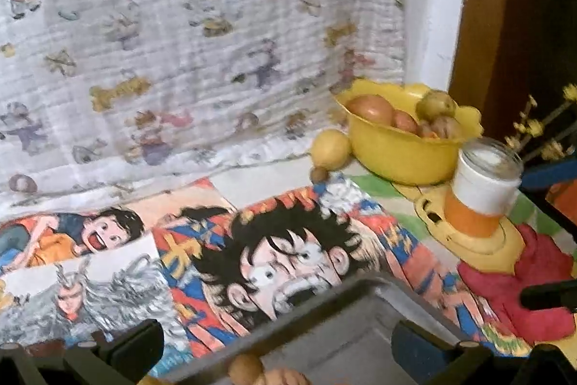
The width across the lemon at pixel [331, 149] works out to 6 cm.
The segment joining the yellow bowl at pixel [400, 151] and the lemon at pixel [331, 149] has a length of 10 cm.
